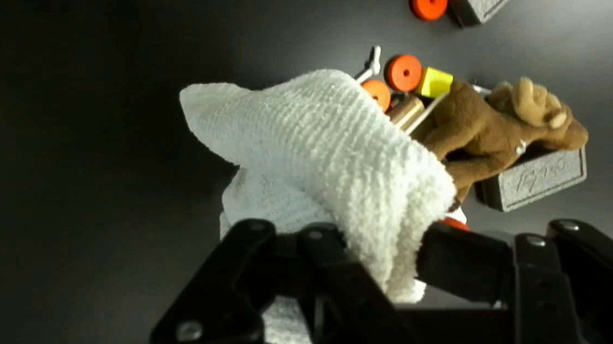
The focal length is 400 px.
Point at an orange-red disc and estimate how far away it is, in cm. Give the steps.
Location: (404, 72)
Opposite edges: (400, 90), (409, 55)
Size in pixels = √((409 − 400)² + (90 − 55)²) = 36 px
Actual size ≈ 3.7 cm
Distance = focal length × actual size / size in pixels = 400 × 3.7 / 36 = 41.1 cm
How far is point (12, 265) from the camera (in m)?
0.351
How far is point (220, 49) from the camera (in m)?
0.370
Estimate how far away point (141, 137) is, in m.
0.365
